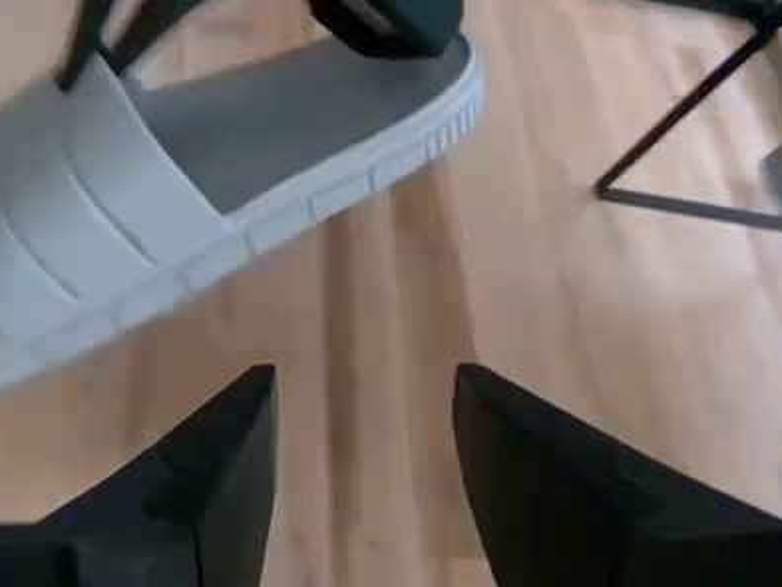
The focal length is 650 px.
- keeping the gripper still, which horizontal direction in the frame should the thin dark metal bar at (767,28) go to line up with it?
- left
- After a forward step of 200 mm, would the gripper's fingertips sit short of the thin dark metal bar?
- yes
